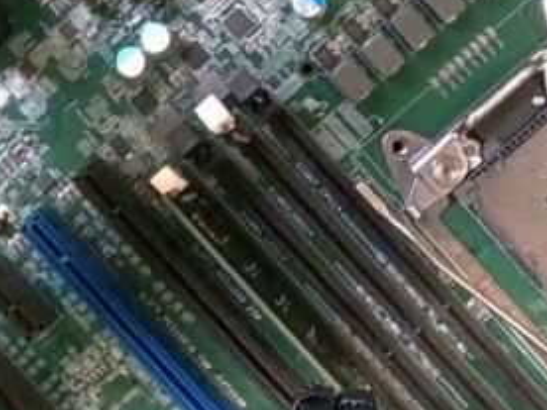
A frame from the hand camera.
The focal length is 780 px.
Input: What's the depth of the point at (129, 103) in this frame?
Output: Estimated at 216 mm.
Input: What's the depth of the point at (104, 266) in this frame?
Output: Estimated at 222 mm.
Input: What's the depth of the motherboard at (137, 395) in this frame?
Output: Estimated at 226 mm.
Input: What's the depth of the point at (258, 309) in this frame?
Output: Estimated at 219 mm.
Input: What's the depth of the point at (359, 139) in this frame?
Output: Estimated at 212 mm.
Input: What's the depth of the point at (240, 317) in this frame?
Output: Estimated at 216 mm.
